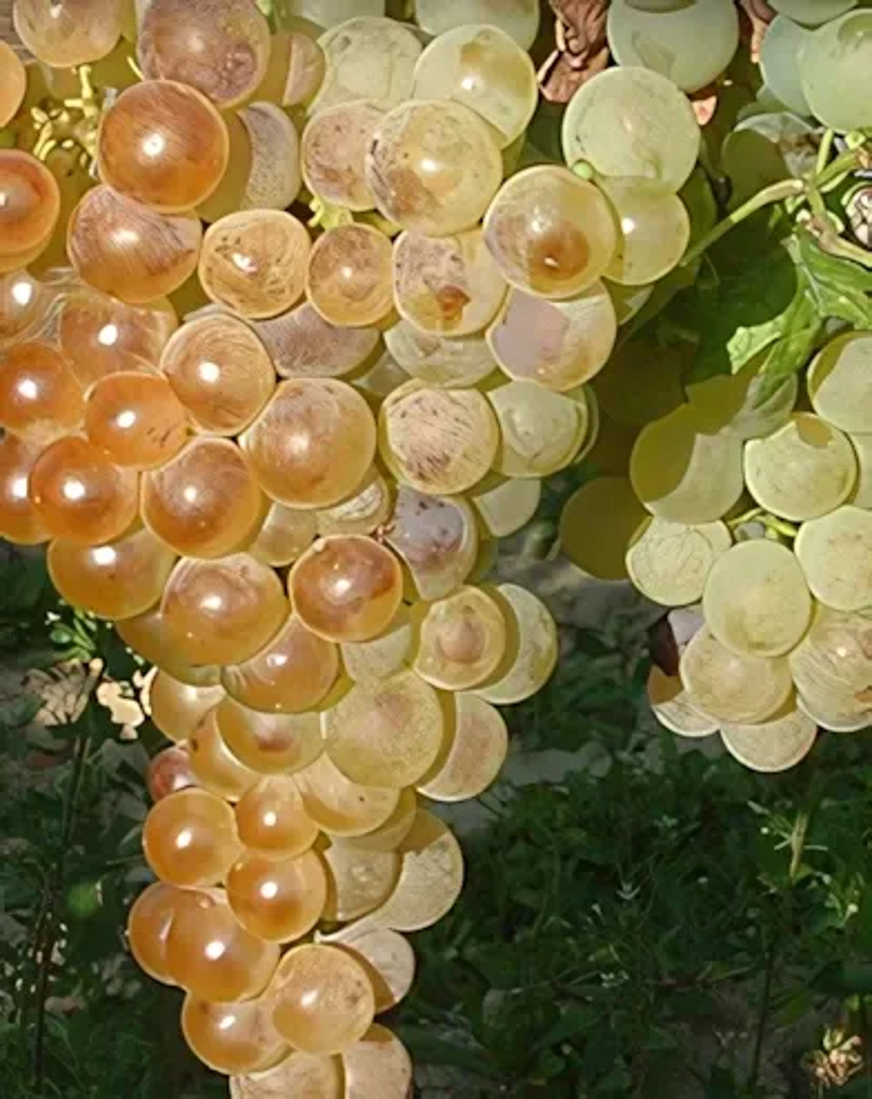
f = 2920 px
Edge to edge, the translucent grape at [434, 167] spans 1.6cm.
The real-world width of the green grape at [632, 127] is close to 1.6cm.
